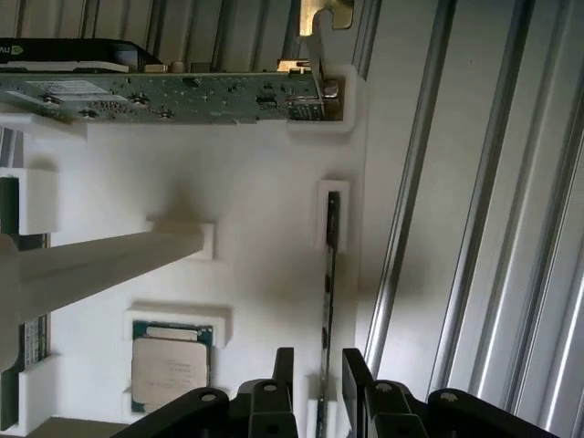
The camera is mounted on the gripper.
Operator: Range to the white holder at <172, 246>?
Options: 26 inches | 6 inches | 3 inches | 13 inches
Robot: 6 inches
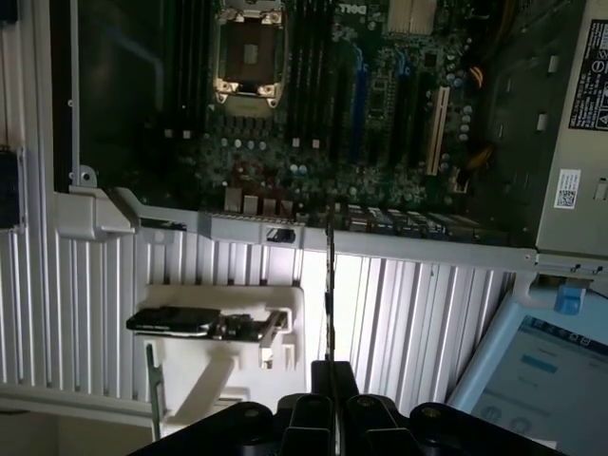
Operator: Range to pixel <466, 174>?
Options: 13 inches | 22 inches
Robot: 13 inches
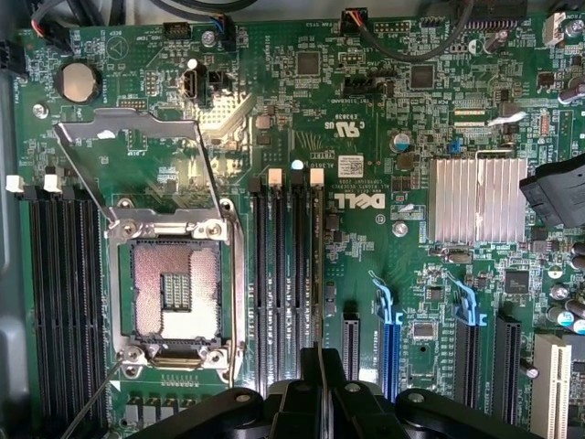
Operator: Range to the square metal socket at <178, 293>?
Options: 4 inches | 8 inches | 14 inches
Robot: 8 inches
